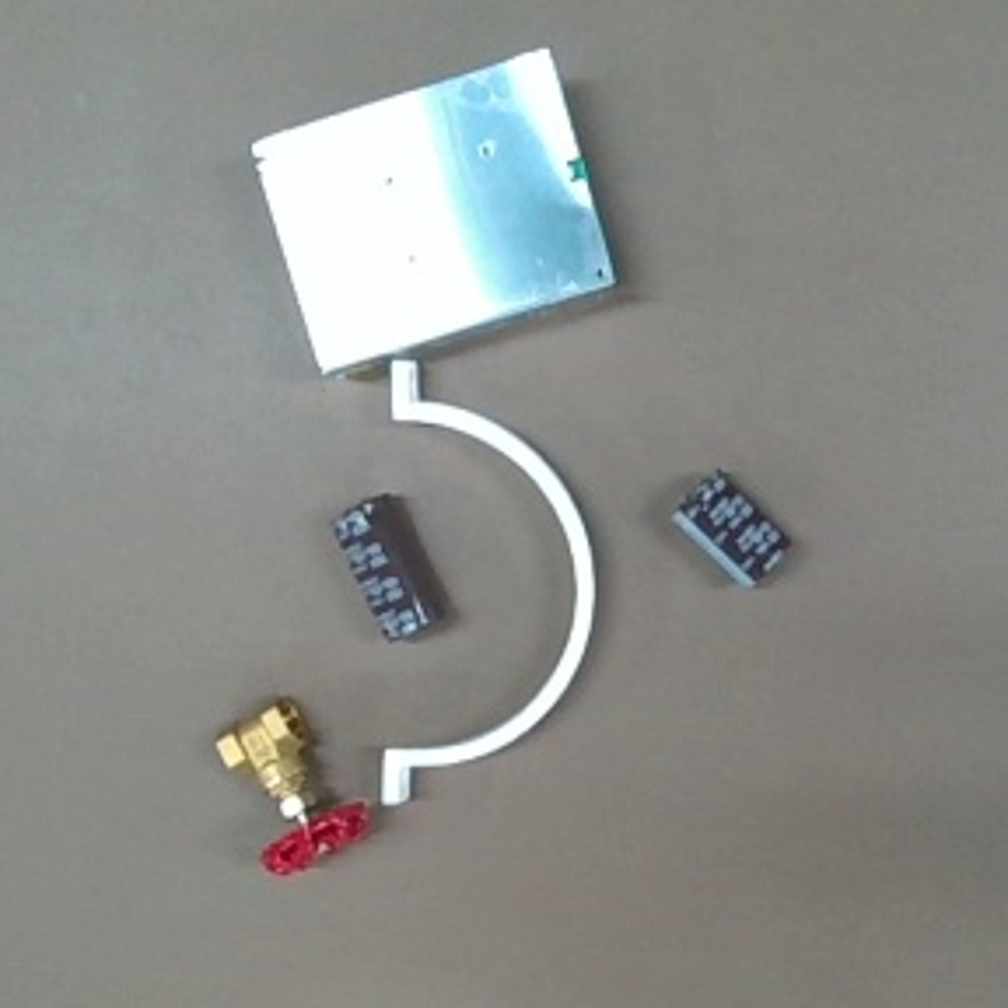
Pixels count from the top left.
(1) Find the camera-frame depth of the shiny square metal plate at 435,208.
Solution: The shiny square metal plate at 435,208 has a depth from the camera of 56.2 cm.
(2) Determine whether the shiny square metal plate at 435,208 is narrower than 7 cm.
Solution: No
